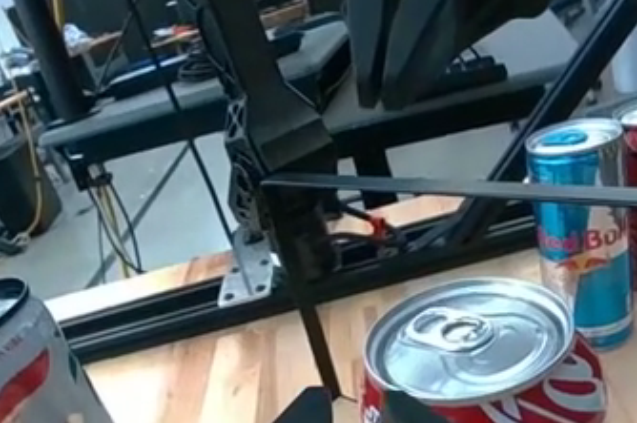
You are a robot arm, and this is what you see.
- To blur out the cola can near (477, 347) for privacy, which half of the image can stay sharp, left or right?
- left
- In image terms, which way, left or right, should the gripper shift to go from the cola can near (477, 347) over to the blue can near (575, 159)?
- right
- Suppose a leash fixed at the camera lets a toy go as far as the blue can near (575, 159) at most. Could the toy get to the cola can near (477, 347)?
- yes
- If each object's y is its pixel distance from the top edge of the image, which is farther from zero, the cola can near (477, 347) or the blue can near (575, 159)?
- the cola can
- To slide the blue can near (575, 159) toward the centre of the photo, which side of it should you push on, right or left?
- right
- If the blue can near (575, 159) and the cola can near (477, 347) swapped places, would the blue can near (575, 159) look bigger to the camera afterward?
- yes
